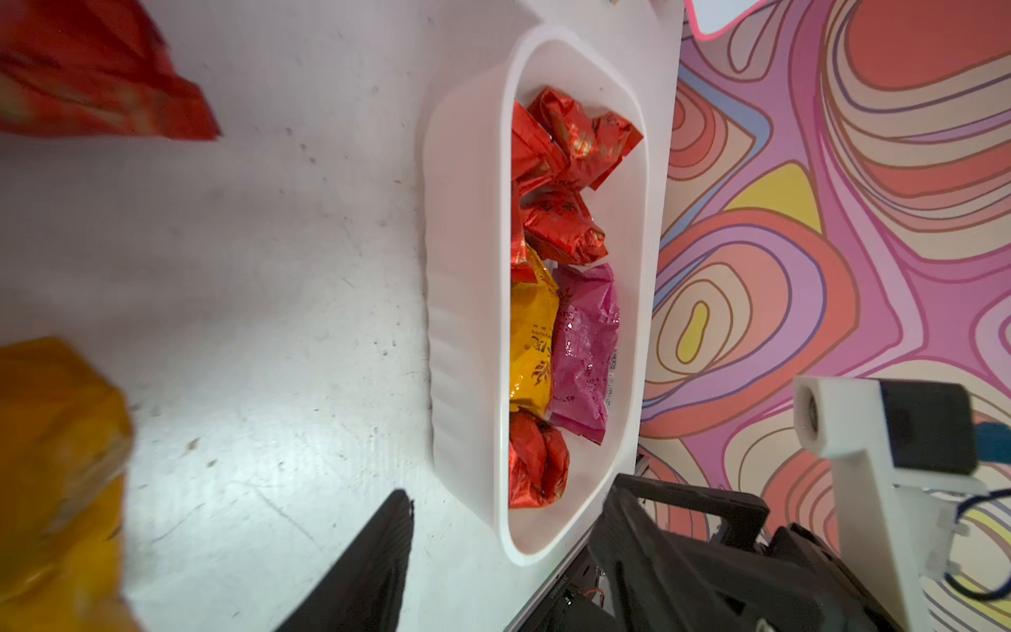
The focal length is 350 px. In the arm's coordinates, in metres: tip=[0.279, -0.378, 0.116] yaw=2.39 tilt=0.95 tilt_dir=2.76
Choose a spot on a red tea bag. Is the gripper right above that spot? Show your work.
Red tea bag: pixel (598, 141)
Spot straight below the gripper: (325, 410)
Gap right in the image ≈ 0.139 m
Gap up in the image ≈ 0.122 m
Image right, in the arm's axes = (cos(yaw), sin(yaw)) = (cos(2.39), sin(2.39)) = (-0.731, 0.683)
Image up, in the arm's axes = (-sin(yaw), cos(yaw)) = (-0.683, -0.731)
Move = gap right × image right + gap up × image up = 0.139 × (-0.731, 0.683) + 0.122 × (-0.683, -0.731) = (-0.185, 0.006) m
Goal = tip + move = (0.279, -0.378) + (-0.185, 0.006) = (0.094, -0.372) m
Distance to move = √((-0.185)² + 0.006²) = 0.185 m
Lined up (within 0.02 m)? 0.185 ≥ 0.02, so no
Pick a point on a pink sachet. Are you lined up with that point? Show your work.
Pink sachet: pixel (584, 345)
Spot straight below the gripper: (325, 410)
Gap right in the image ≈ 0.170 m
Gap up in the image ≈ -0.002 m
Image right, in the arm's axes = (cos(yaw), sin(yaw)) = (cos(2.39), sin(2.39)) = (-0.731, 0.683)
Image up, in the arm's axes = (-sin(yaw), cos(yaw)) = (-0.683, -0.731)
Move = gap right × image right + gap up × image up = 0.170 × (-0.731, 0.683) + (-0.002) × (-0.683, -0.731) = (-0.123, 0.118) m
Goal = tip + move = (0.279, -0.378) + (-0.123, 0.118) = (0.156, -0.260) m
Distance to move = √((-0.123)² + 0.118²) = 0.170 m
Lined up (within 0.02 m)? 0.170 ≥ 0.02, so no
